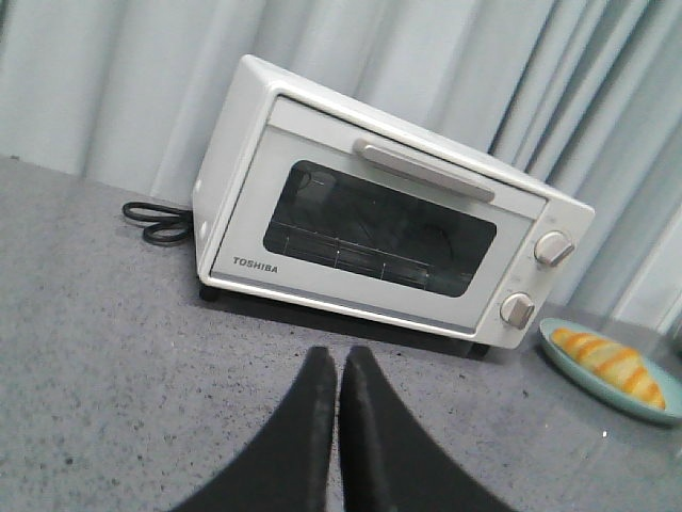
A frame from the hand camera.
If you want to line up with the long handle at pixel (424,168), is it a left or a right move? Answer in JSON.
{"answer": "right"}
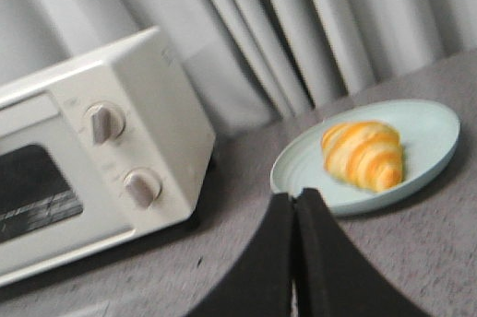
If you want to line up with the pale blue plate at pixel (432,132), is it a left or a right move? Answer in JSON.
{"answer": "right"}
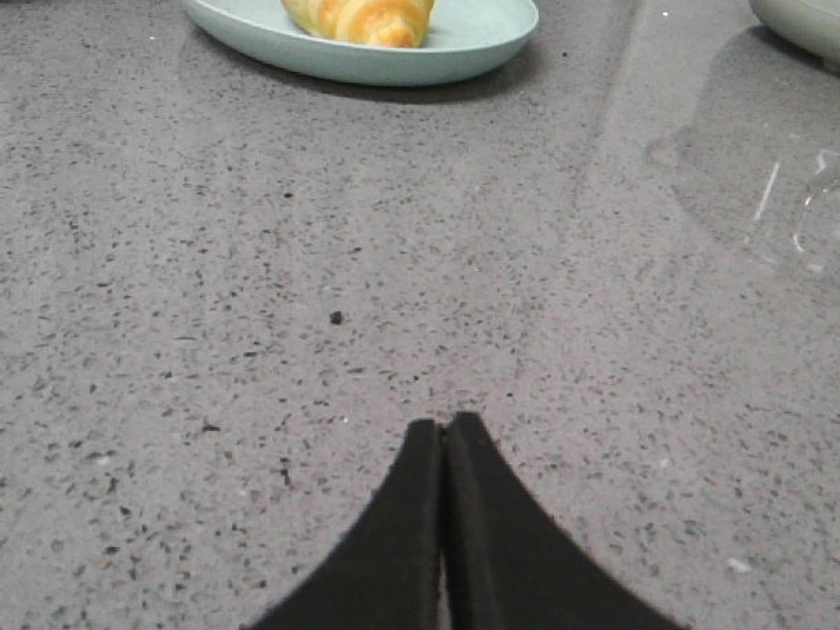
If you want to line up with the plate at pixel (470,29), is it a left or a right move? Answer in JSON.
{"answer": "right"}
